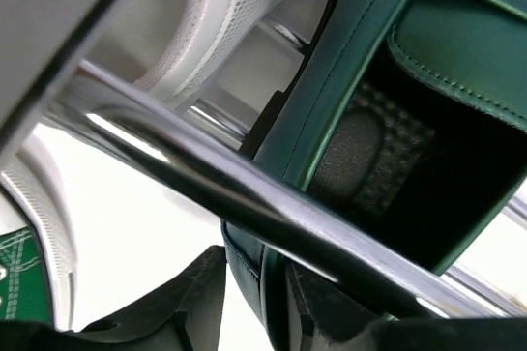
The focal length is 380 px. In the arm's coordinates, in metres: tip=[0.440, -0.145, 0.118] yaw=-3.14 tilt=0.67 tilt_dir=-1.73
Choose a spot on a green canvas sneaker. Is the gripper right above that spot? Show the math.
Green canvas sneaker: pixel (14, 245)
Going straight down, the gripper lands at: (252, 253)
Offset right in the picture ≈ -0.127 m
Offset up in the picture ≈ -0.015 m, ignoring height (the point only appears above the landing spot because of the viewpoint)
Picture right, in the arm's axes = (cos(yaw), sin(yaw)) = (cos(-3.14), sin(-3.14)) = (-1.000, -0.002)
Picture up, in the arm's axes = (-sin(yaw), cos(yaw)) = (0.002, -1.000)
Move = offset right × picture right + offset up × picture up = -0.127 × (-1.000, -0.002) + (-0.015) × (0.002, -1.000) = (0.127, 0.015) m
Target = tip + move = (0.440, -0.145) + (0.127, 0.015) = (0.567, -0.130) m
Length of the move = √(0.127² + 0.015²) = 0.128 m
Lined up (within 0.02 m)? 0.128 ≥ 0.02, so no
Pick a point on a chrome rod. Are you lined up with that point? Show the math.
Chrome rod: pixel (101, 109)
Going straight down, the gripper lands at: (252, 253)
Offset right in the picture ≈ -0.035 m
Offset up in the picture ≈ 0.053 m
Picture right, in the arm's axes = (cos(yaw), sin(yaw)) = (cos(-3.14), sin(-3.14)) = (-1.000, -0.002)
Picture up, in the arm's axes = (-sin(yaw), cos(yaw)) = (0.002, -1.000)
Move = offset right × picture right + offset up × picture up = -0.035 × (-1.000, -0.002) + 0.053 × (0.002, -1.000) = (0.035, -0.053) m
Target = tip + move = (0.440, -0.145) + (0.035, -0.053) = (0.475, -0.198) m
Length of the move = √(0.035² + (-0.053)²) = 0.064 m
Lined up (within 0.02 m)? 0.064 ≥ 0.02, so no
